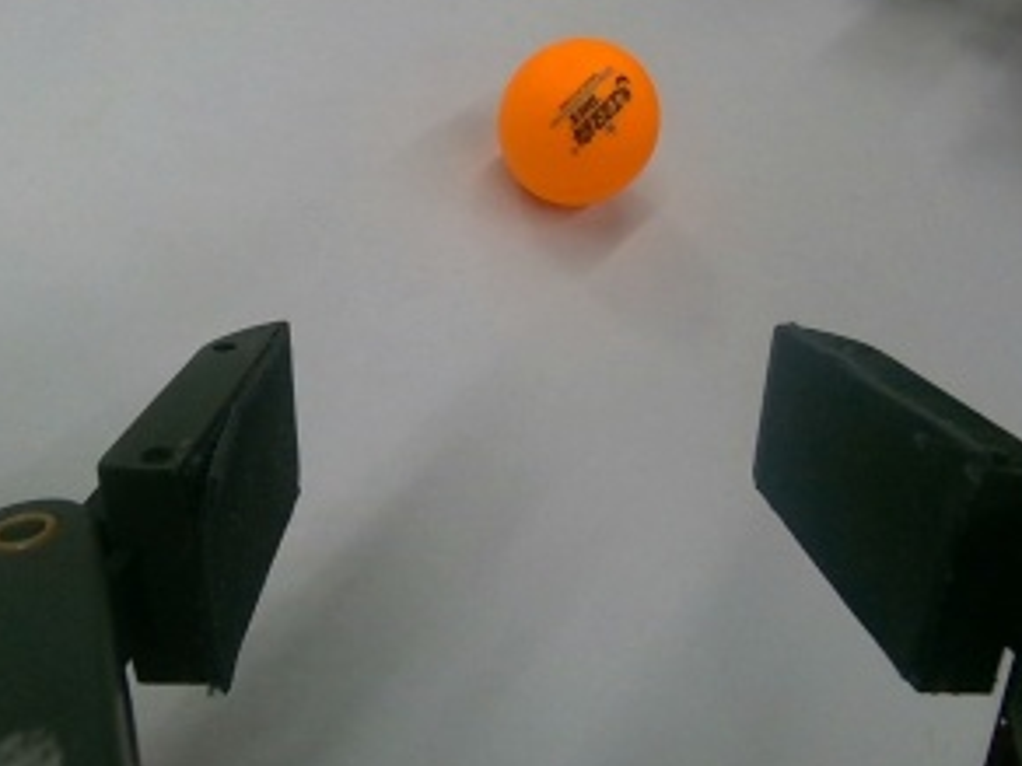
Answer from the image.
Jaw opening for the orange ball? About 38 mm.
